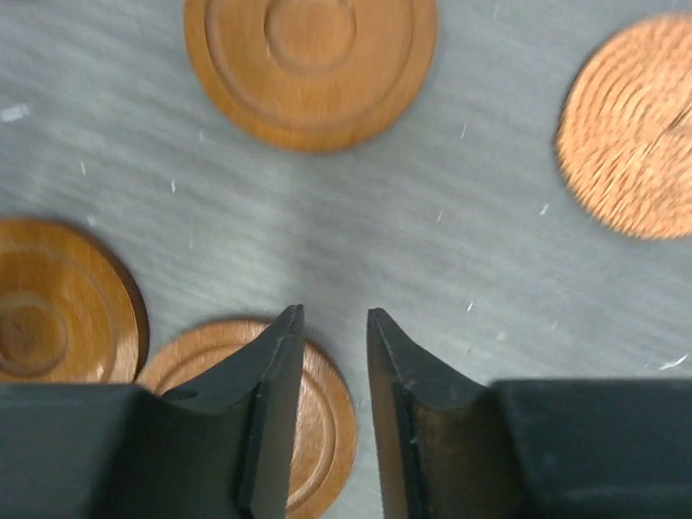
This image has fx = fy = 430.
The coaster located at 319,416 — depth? 0.200 metres
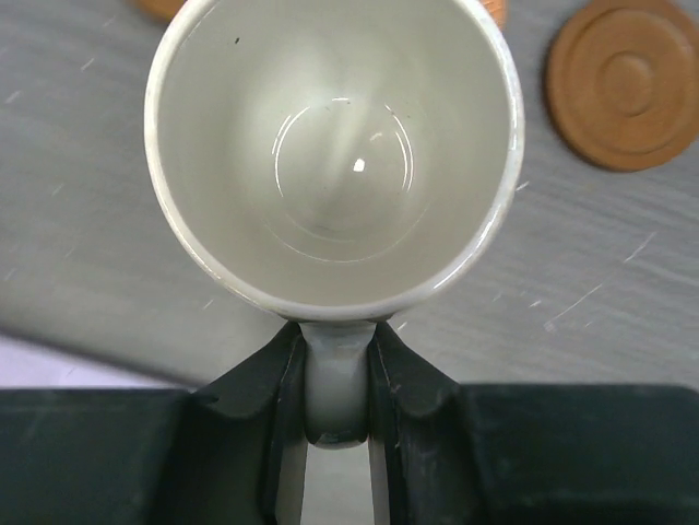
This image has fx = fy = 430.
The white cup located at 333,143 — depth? 0.134 metres
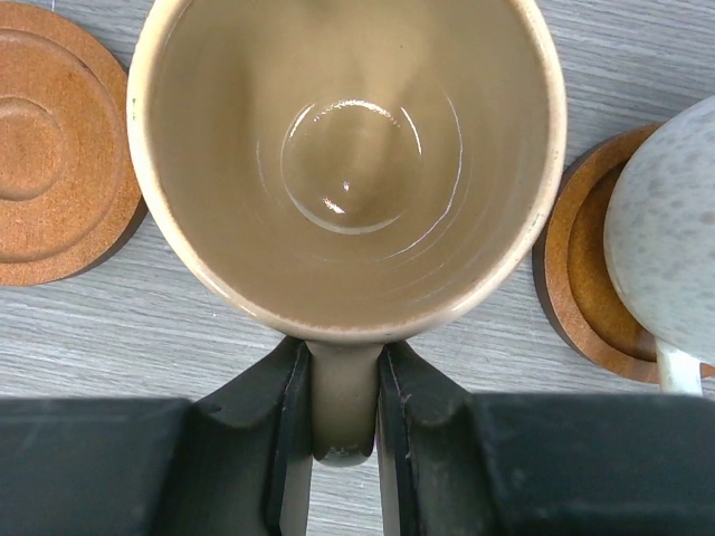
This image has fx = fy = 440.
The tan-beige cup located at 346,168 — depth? 0.145 metres
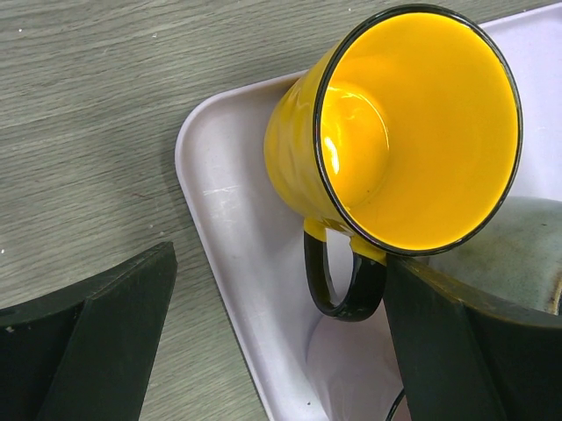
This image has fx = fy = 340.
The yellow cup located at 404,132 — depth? 0.186 metres
